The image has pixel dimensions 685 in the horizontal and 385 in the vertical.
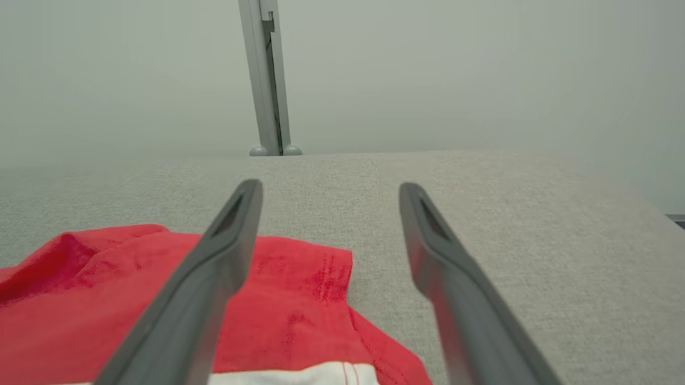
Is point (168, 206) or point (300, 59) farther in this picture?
point (300, 59)

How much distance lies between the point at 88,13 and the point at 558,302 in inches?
30.45

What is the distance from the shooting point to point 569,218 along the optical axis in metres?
0.301

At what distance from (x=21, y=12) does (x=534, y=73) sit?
92.6cm

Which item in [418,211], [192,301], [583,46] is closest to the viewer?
[192,301]

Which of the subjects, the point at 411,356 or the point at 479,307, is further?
the point at 411,356

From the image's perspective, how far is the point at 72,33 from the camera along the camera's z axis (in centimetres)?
58.4

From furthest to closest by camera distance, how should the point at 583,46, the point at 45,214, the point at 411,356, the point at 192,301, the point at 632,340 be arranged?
1. the point at 583,46
2. the point at 45,214
3. the point at 632,340
4. the point at 411,356
5. the point at 192,301

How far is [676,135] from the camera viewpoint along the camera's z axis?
2.253 feet

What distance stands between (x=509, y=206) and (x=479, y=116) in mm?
404

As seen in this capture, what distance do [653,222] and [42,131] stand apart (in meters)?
0.982

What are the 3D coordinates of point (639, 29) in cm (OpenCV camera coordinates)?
(51.5, -28.2, 57.8)

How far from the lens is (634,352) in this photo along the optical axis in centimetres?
19.5

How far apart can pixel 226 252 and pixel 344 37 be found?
58.7cm

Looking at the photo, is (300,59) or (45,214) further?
(300,59)

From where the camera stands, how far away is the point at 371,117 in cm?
67.3

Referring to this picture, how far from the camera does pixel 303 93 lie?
2.126 feet

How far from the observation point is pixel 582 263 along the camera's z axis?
0.255m

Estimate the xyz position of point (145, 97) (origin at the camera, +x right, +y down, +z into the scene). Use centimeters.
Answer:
(-38.0, -18.4, 64.9)

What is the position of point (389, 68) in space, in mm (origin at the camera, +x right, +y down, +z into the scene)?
(85, -225, 622)

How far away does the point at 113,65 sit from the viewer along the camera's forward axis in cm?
61.5

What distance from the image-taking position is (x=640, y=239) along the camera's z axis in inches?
10.94

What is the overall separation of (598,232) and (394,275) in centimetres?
17.8
